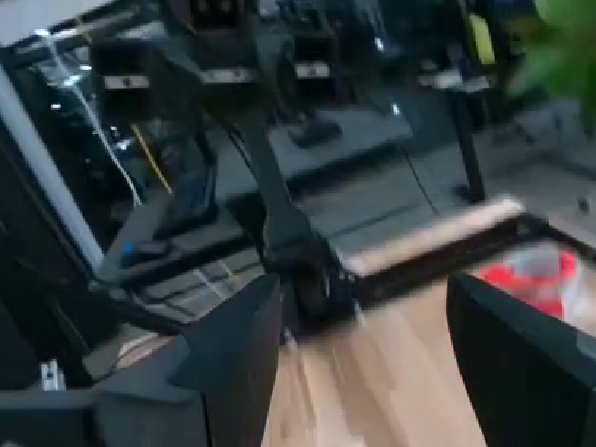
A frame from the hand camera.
1. depth check: the point at x=408, y=336 beyond the point at x=139, y=189?
A: No B: Yes
A
2. Between the point at x=259, y=97 and the point at x=471, y=326, which is at greater depth?
A: the point at x=259, y=97 B: the point at x=471, y=326
A
3. Checking: how far is the point at x=520, y=232 from the point at x=260, y=83?
A: 0.25 metres B: 0.53 metres
B
4. What's the distance between the point at x=471, y=326 and the point at x=512, y=113?
A: 4.33 metres B: 2.94 metres
A
5. I'm wondering how far the point at x=259, y=97 is from the point at x=139, y=189.
A: 3.57 metres B: 5.41 metres C: 8.18 metres
A
6. Estimate the distance from the camera to the point at x=520, y=232.
A: 0.22 metres B: 0.72 metres C: 1.30 metres D: 0.40 metres
B
7. Between the point at x=512, y=113 and the point at x=260, y=83, which is further from where the shot was taken?
A: the point at x=260, y=83 B: the point at x=512, y=113
B
